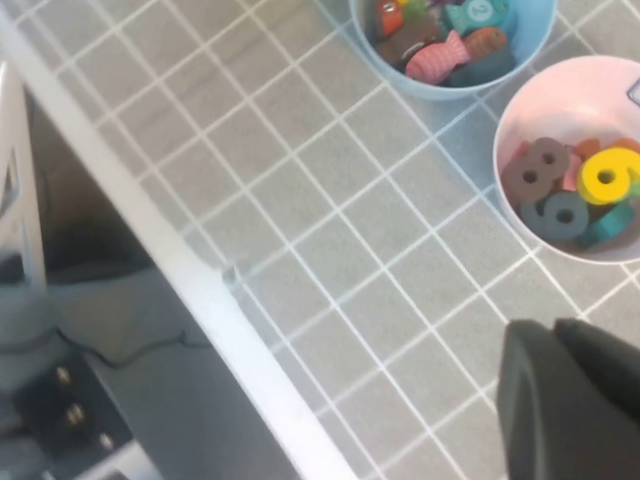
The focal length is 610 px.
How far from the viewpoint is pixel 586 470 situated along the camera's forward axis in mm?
66

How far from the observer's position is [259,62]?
0.41 metres

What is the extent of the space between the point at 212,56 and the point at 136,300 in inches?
6.71

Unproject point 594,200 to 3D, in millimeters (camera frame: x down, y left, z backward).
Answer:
(-22, -157, -358)

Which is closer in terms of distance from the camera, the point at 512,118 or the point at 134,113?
the point at 512,118

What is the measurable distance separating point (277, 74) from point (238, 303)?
0.15 meters

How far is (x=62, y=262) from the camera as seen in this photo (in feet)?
1.37

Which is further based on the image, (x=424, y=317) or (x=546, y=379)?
(x=424, y=317)

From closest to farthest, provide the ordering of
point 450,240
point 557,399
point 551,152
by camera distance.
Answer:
point 557,399 → point 551,152 → point 450,240

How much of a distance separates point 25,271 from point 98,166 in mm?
82

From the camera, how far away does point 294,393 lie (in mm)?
376

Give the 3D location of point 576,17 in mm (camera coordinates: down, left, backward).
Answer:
(-145, -166, -407)

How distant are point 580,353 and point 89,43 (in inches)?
15.99

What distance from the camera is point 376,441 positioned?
37.2cm

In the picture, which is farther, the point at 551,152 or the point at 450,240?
the point at 450,240

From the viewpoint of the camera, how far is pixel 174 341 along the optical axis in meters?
0.40

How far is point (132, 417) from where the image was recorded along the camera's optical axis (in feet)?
1.27

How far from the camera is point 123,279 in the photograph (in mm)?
406

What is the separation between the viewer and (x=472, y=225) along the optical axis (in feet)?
1.28

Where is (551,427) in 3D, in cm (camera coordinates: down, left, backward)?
(2.3, -2.9, -7.7)

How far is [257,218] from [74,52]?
17.1 centimetres

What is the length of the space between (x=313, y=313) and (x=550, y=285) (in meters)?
0.15

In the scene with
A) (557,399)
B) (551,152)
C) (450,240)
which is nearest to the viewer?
(557,399)
